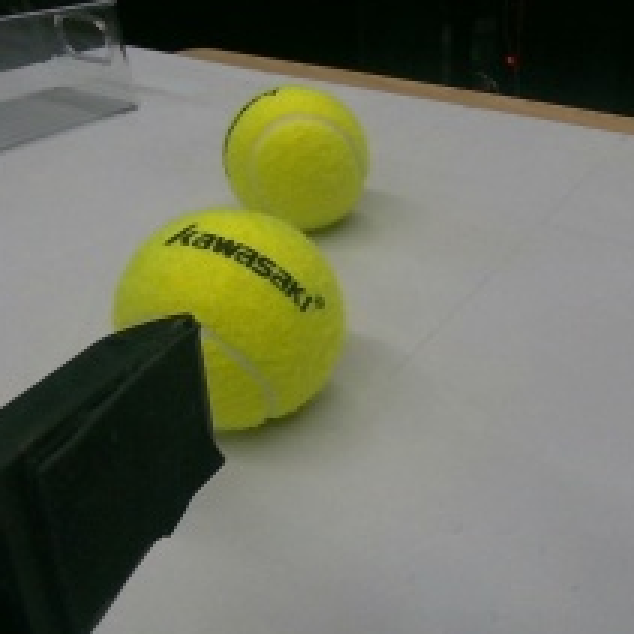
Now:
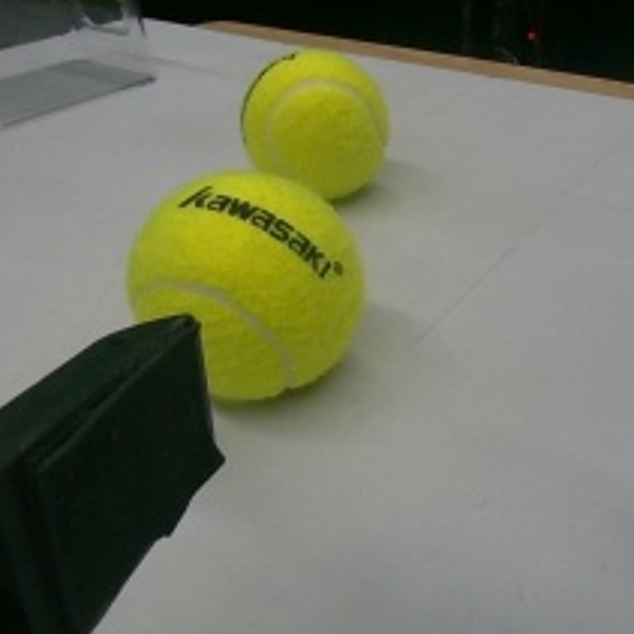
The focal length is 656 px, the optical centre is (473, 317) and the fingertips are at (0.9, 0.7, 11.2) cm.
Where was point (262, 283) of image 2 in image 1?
[246, 318]
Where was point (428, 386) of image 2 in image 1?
[407, 413]
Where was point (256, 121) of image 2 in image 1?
[239, 155]
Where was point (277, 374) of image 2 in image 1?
[261, 404]
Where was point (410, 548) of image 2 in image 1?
[389, 572]
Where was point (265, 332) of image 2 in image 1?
[249, 364]
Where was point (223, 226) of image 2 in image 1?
[208, 264]
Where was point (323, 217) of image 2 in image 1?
[304, 254]
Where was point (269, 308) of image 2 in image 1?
[252, 342]
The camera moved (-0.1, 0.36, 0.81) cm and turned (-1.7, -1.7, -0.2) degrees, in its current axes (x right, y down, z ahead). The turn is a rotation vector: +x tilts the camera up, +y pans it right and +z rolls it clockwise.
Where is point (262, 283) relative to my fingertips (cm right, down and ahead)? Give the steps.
In image 1: (246, 318)
Lens distortion: small
With the camera's turn undone = (246, 318) rotated by (1.7, 1.7, 0.2) degrees = (268, 298)
Disparity in y = 298 - 283 = 15 px
Pixels from centre = 298 - 317 = -19 px
Depth = (focal length × move down - pixels from centre × move ahead) / disparity = (656 × 0.36 - (-19) × 0.81) / 15 = (236.16 - (-15.39)) / 15 = 251.55 / 15 = 16.8 cm
Right of the camera = (x - centre x) × depth / focal length = (262 - 473) × 16.8 / 656 = -5.4 cm
Down from the camera = (y - centre y) × depth / focal length = (283 - 317) × 16.8 / 656 = -0.9 cm
Offset = (right, down, depth) - fingertips = (-5.4, -0.9, 16.8) - (0.9, 0.7, 11.2) = (-6.3, -1.6, 5.6) cm
Is that point where the fingertips would close? no
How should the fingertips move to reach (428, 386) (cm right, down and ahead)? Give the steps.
In image 1: (407, 413)
Lens distortion: small
With the camera's turn undone = (407, 413) rotated by (1.7, 1.7, 0.2) degrees = (427, 393)
Disparity in y = 393 - 386 = 7 px, too small to triangulate
Estimated depth ≈ 20.8 cm
Right of the camera = (x - centre x) × depth / focal length = (428 - 473) × 20.8 / 656 = -1.4 cm
Down from the camera = (y - centre y) × depth / focal length = (386 - 317) × 20.8 / 656 = 2.2 cm
Offset = (right, down, depth) - fingertips = (-1.4, 2.2, 20.8) - (0.9, 0.7, 11.2) = (-2.3, 1.5, 9.6) cm
Is that point where the fingertips would close? no
